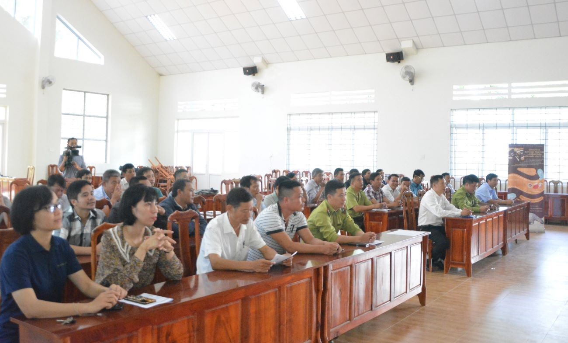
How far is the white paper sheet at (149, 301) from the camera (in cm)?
185.4
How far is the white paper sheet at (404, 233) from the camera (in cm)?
404.3
